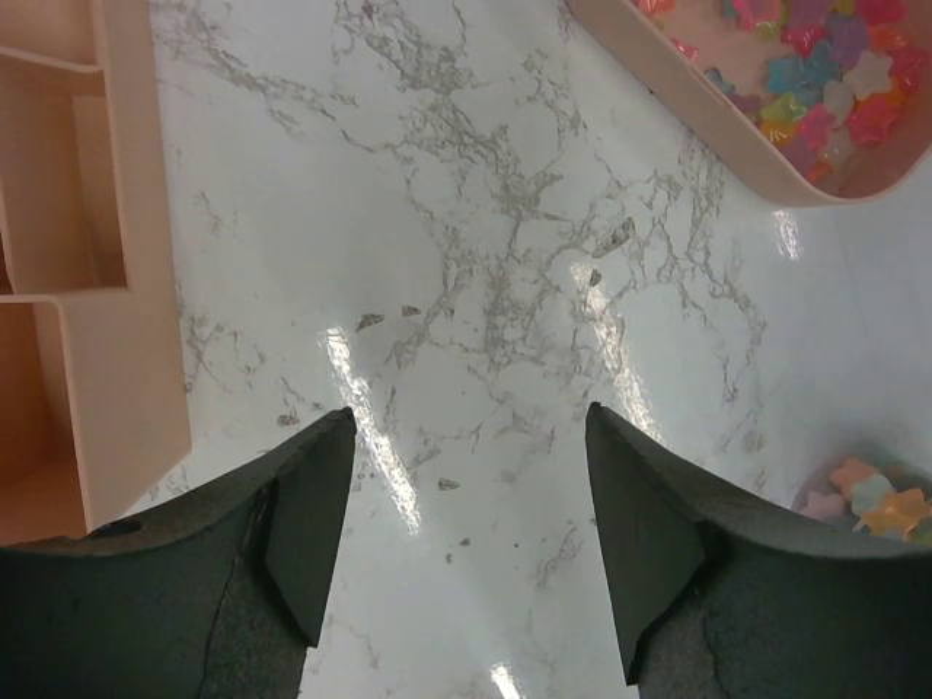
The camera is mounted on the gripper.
- fingertip-to-pink tray near (714,131) distance: 0.194 m.
- the peach organiser near (131,291) ahead of fingertips along the gripper's pointing direction: 0.077 m.
- sideways move to the peach organiser near (131,291): 0.131 m left.
